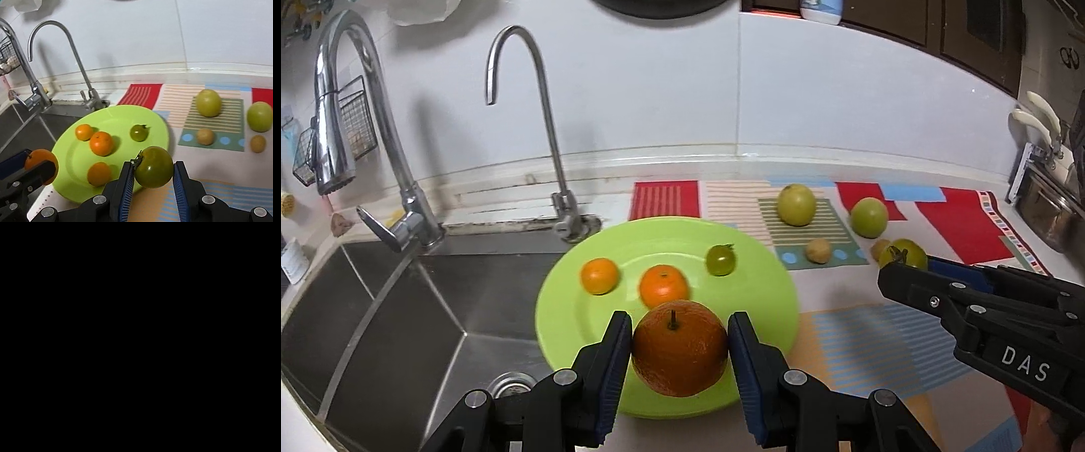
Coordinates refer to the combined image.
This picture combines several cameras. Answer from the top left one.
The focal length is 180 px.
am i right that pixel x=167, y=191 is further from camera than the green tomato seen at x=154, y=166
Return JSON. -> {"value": true}
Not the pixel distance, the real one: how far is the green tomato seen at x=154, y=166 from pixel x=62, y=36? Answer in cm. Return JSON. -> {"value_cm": 52}
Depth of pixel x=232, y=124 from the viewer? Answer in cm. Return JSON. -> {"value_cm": 27}
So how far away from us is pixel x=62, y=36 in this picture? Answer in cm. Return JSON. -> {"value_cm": 48}
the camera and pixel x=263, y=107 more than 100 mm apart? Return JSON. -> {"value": true}
